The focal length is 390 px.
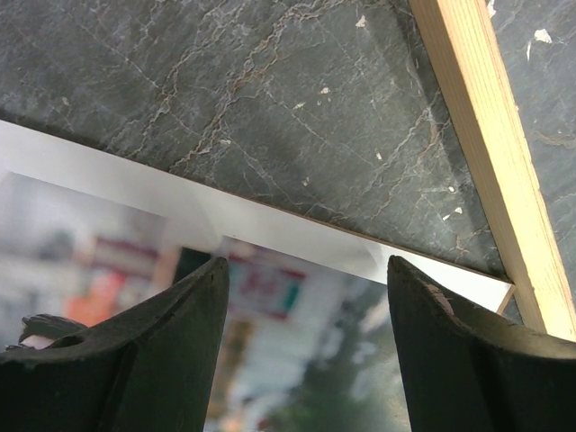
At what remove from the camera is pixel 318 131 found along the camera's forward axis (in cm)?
14.6

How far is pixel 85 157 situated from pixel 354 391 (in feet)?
0.497

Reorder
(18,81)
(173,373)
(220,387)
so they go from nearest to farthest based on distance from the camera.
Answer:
(173,373), (18,81), (220,387)

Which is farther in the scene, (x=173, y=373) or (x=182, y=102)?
(x=182, y=102)

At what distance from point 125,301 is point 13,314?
0.042 meters

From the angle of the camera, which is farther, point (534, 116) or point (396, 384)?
point (396, 384)

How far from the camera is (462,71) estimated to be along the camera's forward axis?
0.122 m

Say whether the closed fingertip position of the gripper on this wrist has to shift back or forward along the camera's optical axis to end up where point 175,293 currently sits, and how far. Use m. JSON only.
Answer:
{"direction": "back", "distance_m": 0.043}

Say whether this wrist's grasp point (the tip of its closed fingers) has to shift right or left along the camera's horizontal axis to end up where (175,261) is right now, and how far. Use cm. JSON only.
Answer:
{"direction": "left", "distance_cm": 5.1}

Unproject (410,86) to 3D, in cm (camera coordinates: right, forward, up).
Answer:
(4.6, 14.3, 4.8)

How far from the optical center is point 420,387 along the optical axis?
10.3cm

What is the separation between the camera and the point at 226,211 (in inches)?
5.91

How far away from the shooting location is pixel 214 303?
127 millimetres

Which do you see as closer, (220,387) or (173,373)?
(173,373)

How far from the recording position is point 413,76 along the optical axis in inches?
5.57

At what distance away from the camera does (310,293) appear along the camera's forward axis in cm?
16.3

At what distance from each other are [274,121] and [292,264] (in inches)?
2.24

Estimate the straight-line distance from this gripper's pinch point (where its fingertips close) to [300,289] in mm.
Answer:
18

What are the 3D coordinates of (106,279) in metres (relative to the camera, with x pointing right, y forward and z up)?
(-0.070, 0.155, -0.025)

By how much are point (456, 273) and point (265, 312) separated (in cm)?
8.5

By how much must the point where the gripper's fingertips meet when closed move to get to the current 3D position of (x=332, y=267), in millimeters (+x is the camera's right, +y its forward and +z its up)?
(12, 12, -2)

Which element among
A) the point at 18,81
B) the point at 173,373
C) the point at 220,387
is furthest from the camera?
the point at 220,387

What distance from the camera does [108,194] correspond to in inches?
5.69

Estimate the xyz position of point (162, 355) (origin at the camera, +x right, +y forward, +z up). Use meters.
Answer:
(-0.027, 0.084, -0.030)

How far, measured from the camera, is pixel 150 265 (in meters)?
0.155

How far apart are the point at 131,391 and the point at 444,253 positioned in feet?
0.448
